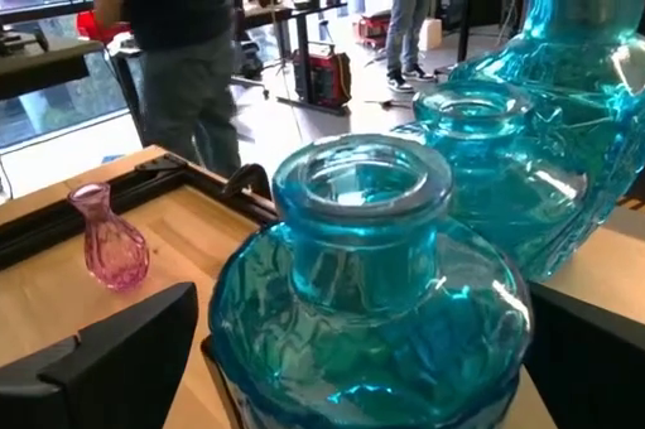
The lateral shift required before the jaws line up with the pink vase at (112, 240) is 210 mm to the left.
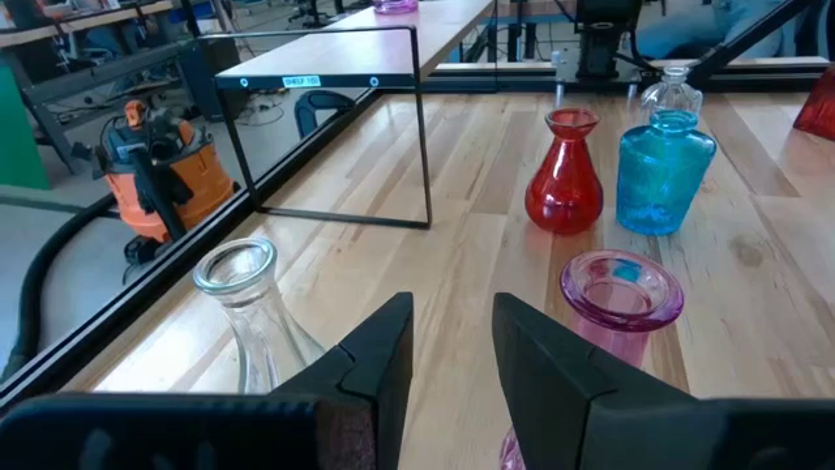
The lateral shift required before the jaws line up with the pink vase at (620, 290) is 52 mm to the right.
